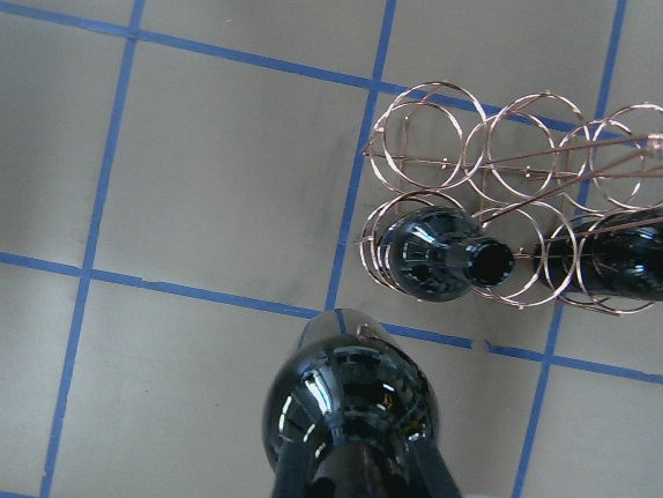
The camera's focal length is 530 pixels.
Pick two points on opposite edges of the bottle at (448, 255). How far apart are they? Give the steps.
Physical size ≈ 6.8 cm
Opposite edges: (432, 207), (461, 295)
Size in the image = √((461 − 432)² + (295 − 207)²) = 93 px
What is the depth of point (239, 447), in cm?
55.1
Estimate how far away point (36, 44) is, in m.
0.516
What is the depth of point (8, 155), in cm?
52.1
